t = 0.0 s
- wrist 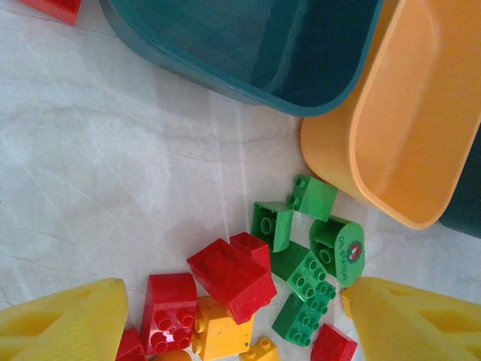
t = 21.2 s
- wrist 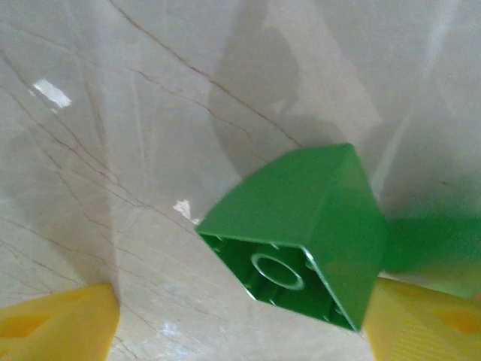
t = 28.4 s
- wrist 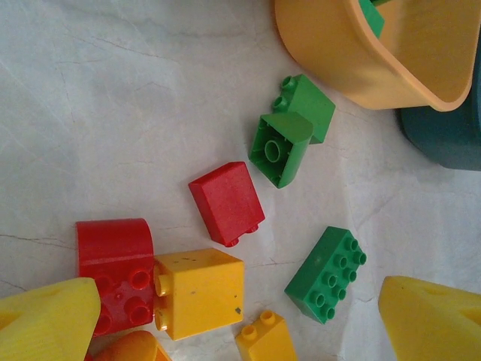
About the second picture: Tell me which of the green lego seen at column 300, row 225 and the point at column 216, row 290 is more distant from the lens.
the point at column 216, row 290

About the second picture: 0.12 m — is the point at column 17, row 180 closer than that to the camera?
yes

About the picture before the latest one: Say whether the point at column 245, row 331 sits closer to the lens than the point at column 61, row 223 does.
no

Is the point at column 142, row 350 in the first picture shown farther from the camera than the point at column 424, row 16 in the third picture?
no

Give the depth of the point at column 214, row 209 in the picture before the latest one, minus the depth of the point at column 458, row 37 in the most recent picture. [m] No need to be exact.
-0.16 m

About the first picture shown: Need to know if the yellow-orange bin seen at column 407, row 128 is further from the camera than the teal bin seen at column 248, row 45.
yes

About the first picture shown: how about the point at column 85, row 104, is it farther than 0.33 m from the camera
no

